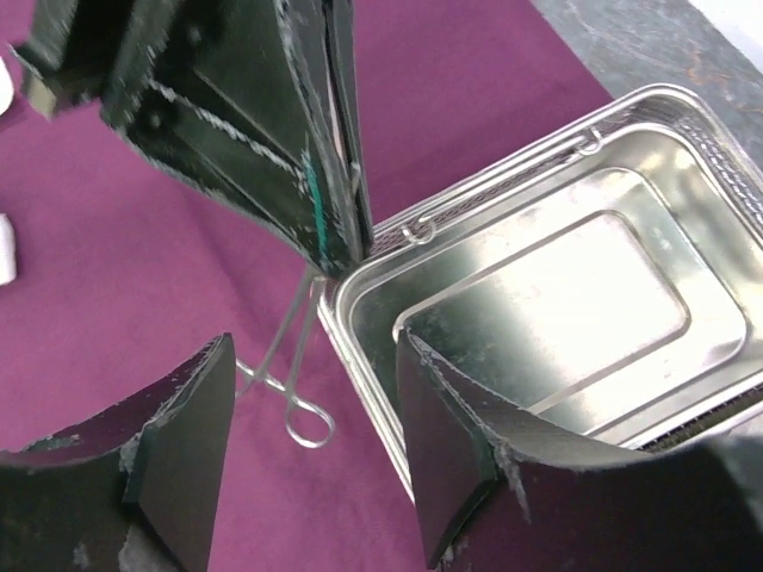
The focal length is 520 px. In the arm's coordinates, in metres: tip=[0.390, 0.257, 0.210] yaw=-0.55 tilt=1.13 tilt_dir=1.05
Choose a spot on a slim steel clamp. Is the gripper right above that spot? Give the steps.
Slim steel clamp: pixel (295, 370)
Going straight down, the gripper lands at: (336, 383)
Gap right in the image ≈ -0.027 m
Gap up in the image ≈ 0.009 m
Image right, in the arm's axes = (cos(yaw), sin(yaw)) = (cos(-0.55), sin(-0.55)) = (0.853, -0.523)
Image up, in the arm's axes = (-sin(yaw), cos(yaw)) = (0.523, 0.853)
Move = gap right · image right + gap up · image up = -0.027 · (0.853, -0.523) + 0.009 · (0.523, 0.853) = (-0.018, 0.022) m
New position = tip + move = (0.390, 0.257) + (-0.018, 0.022) = (0.372, 0.279) m
Distance to move = √((-0.018)² + 0.022²) = 0.028 m
Lined up (within 0.02 m)? 0.028 ≥ 0.02, so no
